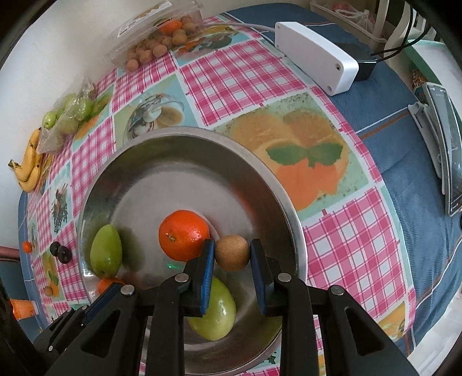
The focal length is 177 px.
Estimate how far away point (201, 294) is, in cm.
7.1
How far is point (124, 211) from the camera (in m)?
0.170
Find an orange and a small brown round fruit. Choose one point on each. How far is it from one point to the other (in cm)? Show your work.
Orange: pixel (183, 234), depth ≈ 11.7 cm
Small brown round fruit: pixel (232, 252), depth ≈ 11.0 cm
Gap across the image ≈ 3.5 cm
Depth gap = 11.7 - 11.0 = 0.7 cm
Distance = √(gap across the image² + depth gap²) = √(3.5² + 0.7²) = 3.6 cm
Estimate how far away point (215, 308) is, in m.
0.105
